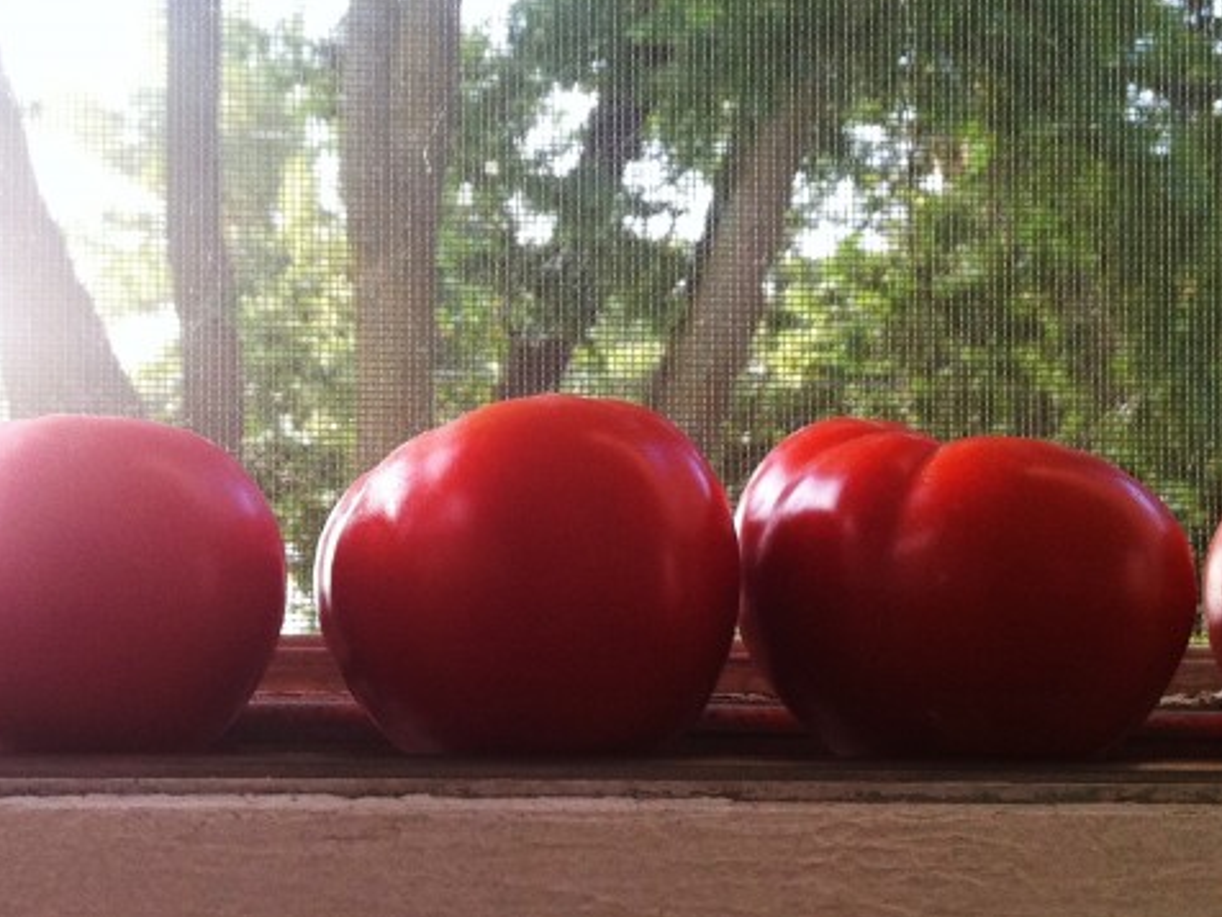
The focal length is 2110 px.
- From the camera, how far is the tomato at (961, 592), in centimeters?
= 38.0
